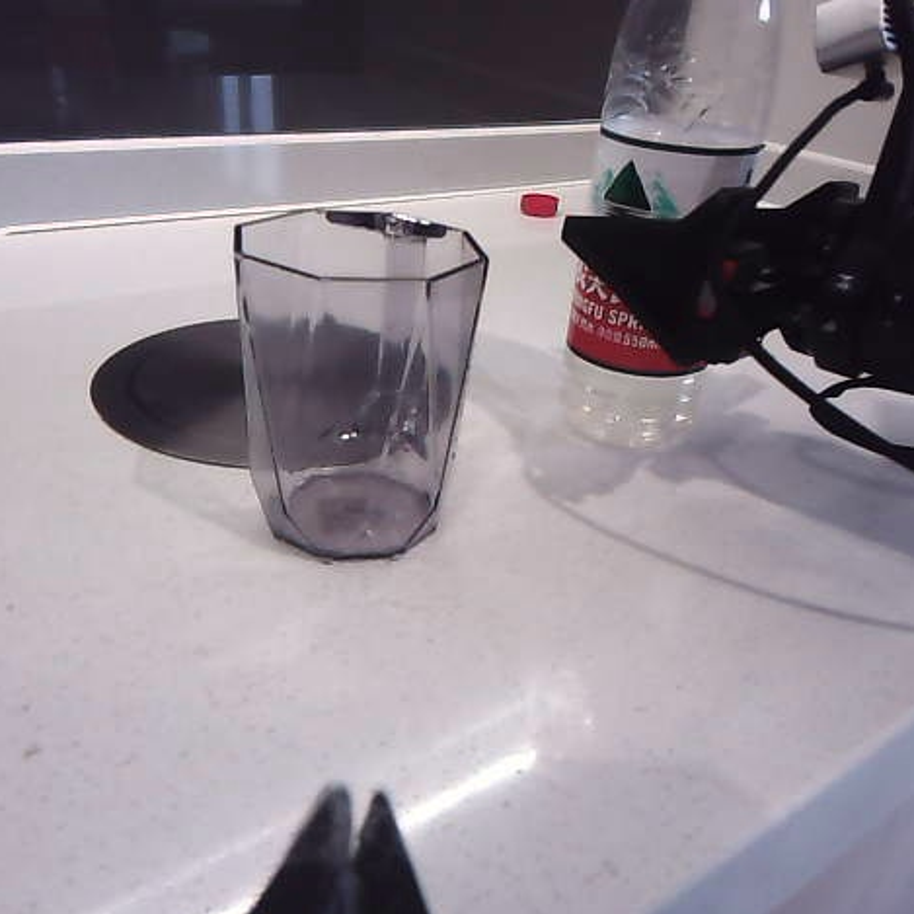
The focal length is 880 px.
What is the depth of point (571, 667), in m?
0.267
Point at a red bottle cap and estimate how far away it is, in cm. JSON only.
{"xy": [538, 205], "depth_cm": 75.6}
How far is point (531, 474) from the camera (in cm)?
36.8
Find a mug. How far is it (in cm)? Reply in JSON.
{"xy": [359, 380], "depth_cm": 27.0}
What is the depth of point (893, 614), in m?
0.303
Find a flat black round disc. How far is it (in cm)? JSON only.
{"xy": [176, 390], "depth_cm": 40.6}
